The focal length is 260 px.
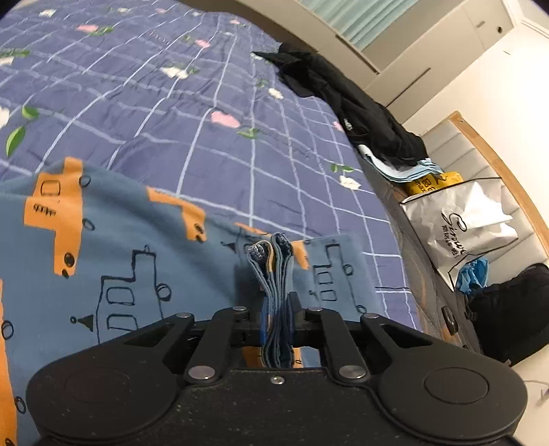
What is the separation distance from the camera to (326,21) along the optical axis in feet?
4.868

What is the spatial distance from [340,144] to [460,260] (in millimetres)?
523

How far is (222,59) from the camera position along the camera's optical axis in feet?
1.438

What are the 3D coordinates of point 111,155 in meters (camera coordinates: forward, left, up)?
(0.175, 0.141, 0.070)

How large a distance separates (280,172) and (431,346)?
26.7 cm

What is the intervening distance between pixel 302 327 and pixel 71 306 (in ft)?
0.399

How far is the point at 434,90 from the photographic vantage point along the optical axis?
1.620 metres

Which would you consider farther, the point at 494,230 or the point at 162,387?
the point at 494,230

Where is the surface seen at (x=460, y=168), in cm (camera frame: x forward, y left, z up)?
(123.0, -109.7, 42.1)

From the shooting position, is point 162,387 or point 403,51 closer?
point 162,387

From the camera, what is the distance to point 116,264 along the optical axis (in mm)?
132

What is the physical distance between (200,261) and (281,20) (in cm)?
169.4

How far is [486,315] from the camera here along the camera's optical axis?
682mm

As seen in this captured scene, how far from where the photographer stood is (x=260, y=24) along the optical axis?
121.7cm

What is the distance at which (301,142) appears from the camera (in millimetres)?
415

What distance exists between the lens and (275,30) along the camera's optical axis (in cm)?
126.4

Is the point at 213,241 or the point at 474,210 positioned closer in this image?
the point at 213,241

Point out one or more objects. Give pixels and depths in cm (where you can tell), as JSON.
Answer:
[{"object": "purple checked bedspread", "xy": [206, 113], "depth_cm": 28.4}, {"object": "black garment", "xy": [360, 109], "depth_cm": 79.0}, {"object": "dark bag", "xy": [511, 309]}, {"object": "white paper bag", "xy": [467, 223], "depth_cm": 59.3}]
